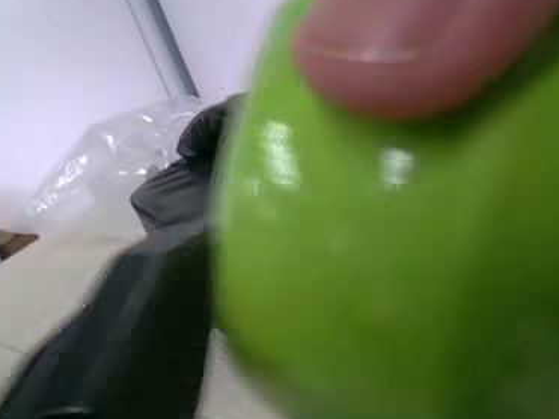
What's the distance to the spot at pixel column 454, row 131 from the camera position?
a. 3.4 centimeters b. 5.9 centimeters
b.
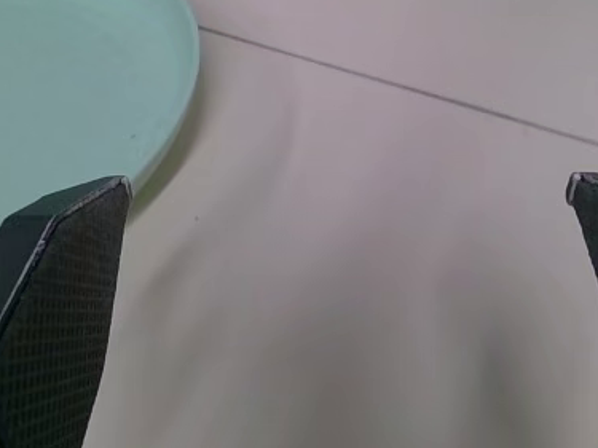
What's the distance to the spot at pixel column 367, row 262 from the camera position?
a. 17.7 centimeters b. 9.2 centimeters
a.
